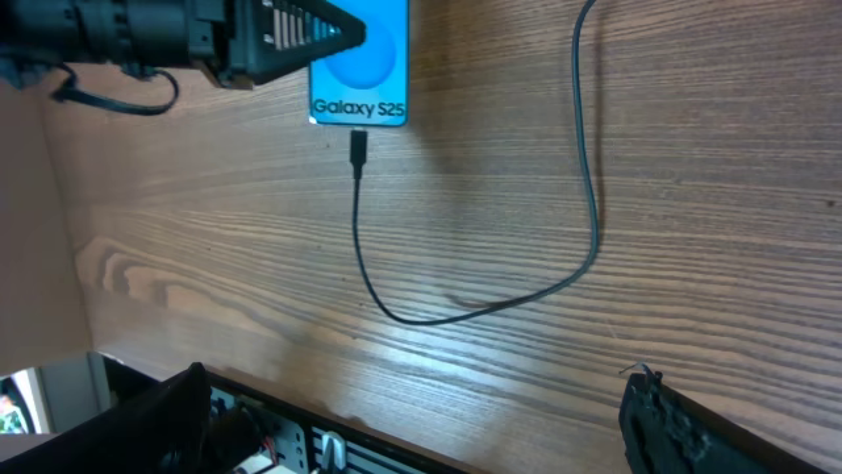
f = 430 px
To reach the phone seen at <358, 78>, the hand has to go left.
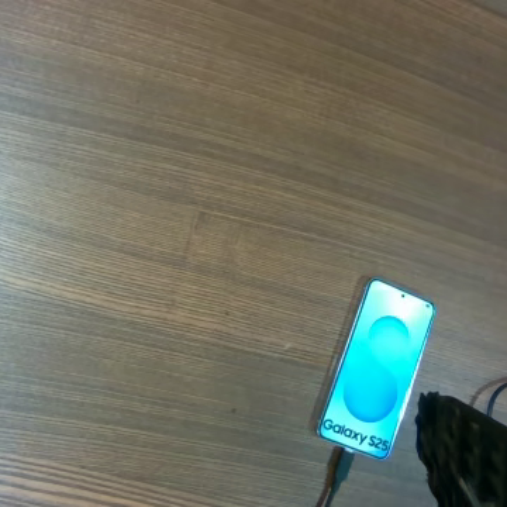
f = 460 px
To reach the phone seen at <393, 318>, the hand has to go right.
